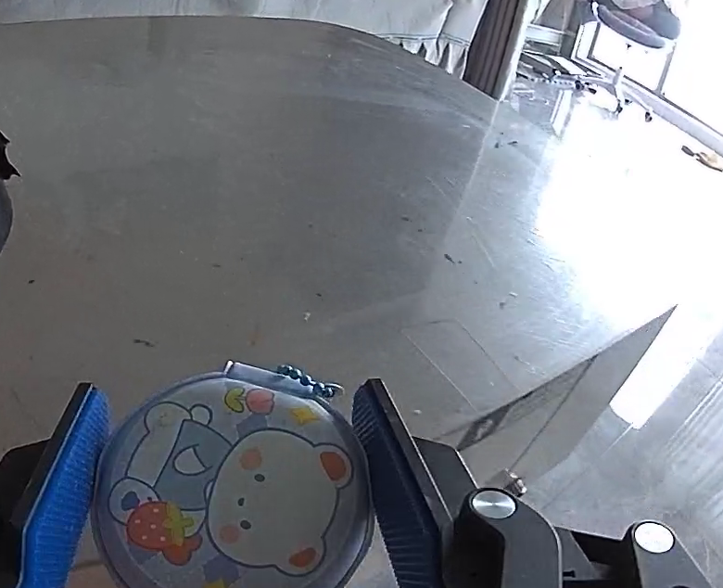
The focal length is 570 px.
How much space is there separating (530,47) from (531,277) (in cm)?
323.7

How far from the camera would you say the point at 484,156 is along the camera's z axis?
0.56 metres

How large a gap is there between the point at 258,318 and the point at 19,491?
0.22m

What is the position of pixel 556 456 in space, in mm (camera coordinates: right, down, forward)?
(192, 153, 509)

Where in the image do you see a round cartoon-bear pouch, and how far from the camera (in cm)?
(234, 504), 9.5 cm

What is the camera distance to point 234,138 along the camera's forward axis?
17.50 inches

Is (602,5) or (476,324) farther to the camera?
(602,5)

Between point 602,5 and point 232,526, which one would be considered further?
point 602,5

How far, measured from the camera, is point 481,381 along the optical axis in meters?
0.30

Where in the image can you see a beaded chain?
[312,383]

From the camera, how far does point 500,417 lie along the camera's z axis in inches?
11.41

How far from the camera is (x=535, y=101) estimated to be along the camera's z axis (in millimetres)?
2533

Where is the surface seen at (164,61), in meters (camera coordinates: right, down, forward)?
(-0.208, -0.256, 0.561)

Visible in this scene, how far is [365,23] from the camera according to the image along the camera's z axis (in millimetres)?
1602

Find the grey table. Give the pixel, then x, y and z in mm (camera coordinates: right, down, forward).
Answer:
(234, 170), at (-92, -91, 405)

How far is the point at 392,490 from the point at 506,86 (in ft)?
7.42

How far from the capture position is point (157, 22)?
684mm

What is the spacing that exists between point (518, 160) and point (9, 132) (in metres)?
0.49

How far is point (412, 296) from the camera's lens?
342mm
